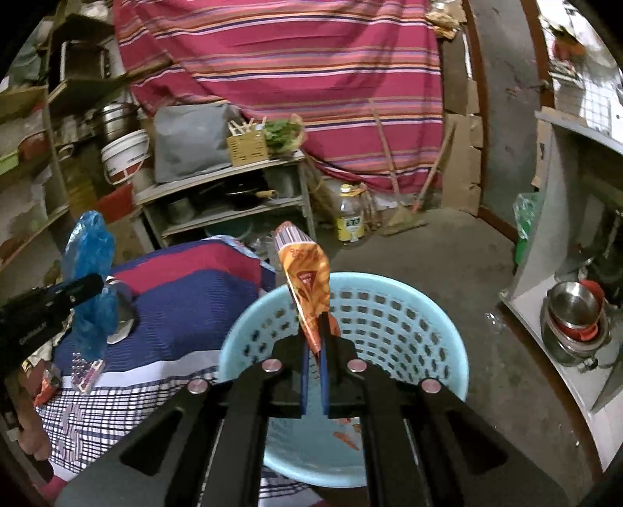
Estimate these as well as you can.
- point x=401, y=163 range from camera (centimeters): 137
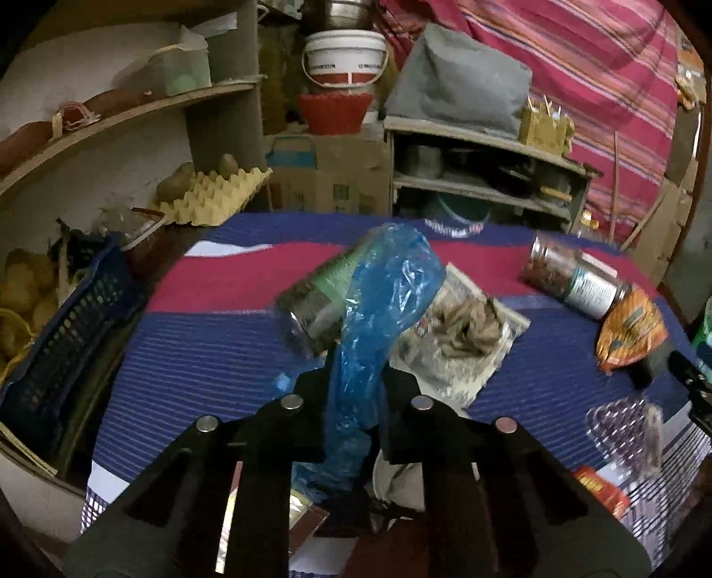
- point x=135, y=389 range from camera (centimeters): 17
